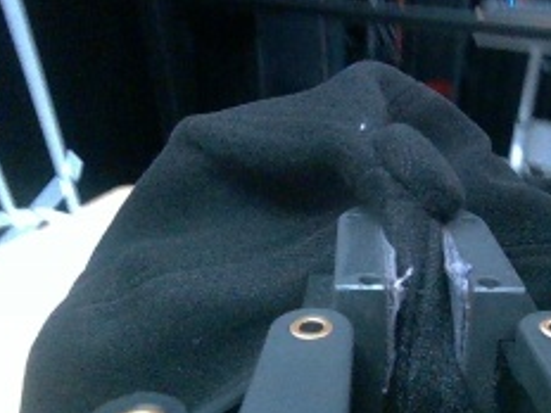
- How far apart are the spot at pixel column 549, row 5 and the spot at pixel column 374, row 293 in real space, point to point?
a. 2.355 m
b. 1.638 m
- b.
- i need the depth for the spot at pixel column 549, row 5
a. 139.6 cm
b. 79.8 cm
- a.
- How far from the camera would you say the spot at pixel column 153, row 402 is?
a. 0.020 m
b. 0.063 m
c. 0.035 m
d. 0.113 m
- b.
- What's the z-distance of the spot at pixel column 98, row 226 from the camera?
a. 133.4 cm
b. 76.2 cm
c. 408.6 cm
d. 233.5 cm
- b.
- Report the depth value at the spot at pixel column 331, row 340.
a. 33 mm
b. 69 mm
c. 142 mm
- b.
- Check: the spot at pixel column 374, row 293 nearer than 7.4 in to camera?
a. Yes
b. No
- a.
